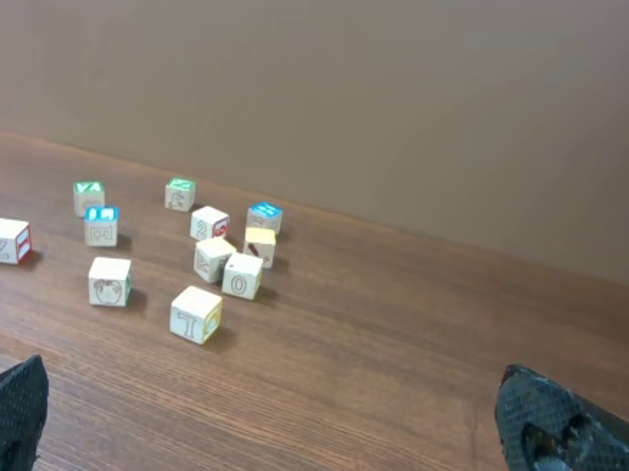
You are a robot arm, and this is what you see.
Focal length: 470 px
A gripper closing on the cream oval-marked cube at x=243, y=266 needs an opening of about 3 cm.
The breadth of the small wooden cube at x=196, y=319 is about 4 cm.
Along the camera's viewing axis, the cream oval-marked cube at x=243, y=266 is 42 cm out.
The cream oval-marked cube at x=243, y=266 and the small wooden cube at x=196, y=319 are 8 cm apart.
